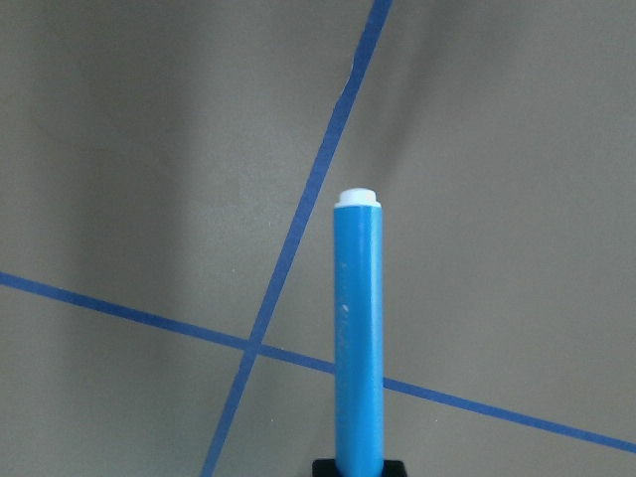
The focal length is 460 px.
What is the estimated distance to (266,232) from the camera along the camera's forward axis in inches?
12.34

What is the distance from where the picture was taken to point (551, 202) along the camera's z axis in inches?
12.25

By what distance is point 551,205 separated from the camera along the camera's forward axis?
1.024 feet

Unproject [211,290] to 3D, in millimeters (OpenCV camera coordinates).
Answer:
(-77, 39, 330)

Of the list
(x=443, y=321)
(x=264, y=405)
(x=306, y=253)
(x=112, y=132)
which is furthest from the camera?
(x=264, y=405)

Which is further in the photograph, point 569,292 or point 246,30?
point 569,292

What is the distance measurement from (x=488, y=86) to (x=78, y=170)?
0.861ft

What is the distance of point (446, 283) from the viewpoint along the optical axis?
13.15 inches

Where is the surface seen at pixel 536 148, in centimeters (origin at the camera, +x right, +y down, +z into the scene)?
(14.1, -5.7, 29.6)

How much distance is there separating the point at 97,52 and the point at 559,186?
11.88 inches

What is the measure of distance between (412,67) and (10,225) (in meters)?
0.280

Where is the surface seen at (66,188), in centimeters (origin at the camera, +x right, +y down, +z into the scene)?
(-16.4, -3.2, 29.7)

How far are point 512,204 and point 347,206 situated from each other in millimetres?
225

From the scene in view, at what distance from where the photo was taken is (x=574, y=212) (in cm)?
31.5

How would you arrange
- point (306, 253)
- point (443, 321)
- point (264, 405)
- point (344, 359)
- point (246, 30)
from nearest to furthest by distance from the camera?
1. point (344, 359)
2. point (246, 30)
3. point (306, 253)
4. point (443, 321)
5. point (264, 405)

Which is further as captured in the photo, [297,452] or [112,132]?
[297,452]

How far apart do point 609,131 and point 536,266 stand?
0.101 m

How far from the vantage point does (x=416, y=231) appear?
316 millimetres

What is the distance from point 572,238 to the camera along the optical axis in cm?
32.3

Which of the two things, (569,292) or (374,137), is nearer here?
(374,137)

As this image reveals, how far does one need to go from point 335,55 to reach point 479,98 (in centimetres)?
9.3

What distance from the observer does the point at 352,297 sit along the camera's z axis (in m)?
0.124

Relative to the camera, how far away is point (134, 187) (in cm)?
29.8
